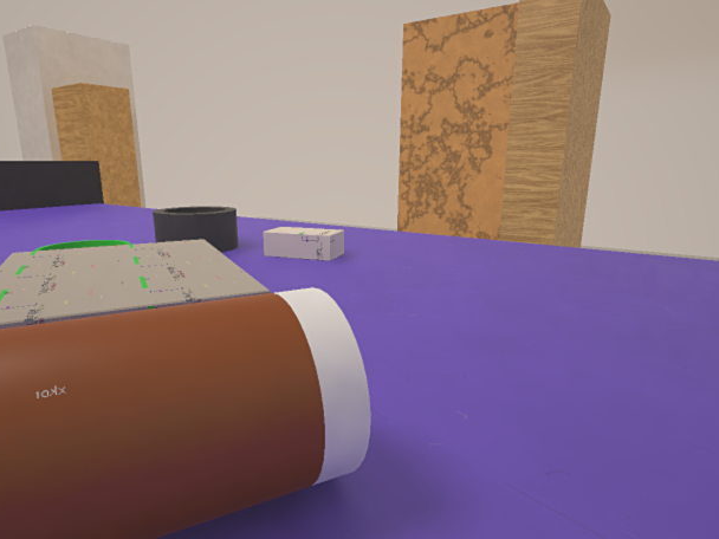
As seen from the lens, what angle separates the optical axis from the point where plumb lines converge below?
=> Approx. 77°.
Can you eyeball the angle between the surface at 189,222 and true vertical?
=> Approx. 0°.
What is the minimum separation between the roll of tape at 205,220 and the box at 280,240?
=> Approx. 5.7 cm.
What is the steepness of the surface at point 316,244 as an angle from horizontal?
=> Approx. 90°.
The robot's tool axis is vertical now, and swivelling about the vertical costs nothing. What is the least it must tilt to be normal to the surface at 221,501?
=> Approx. 66°.
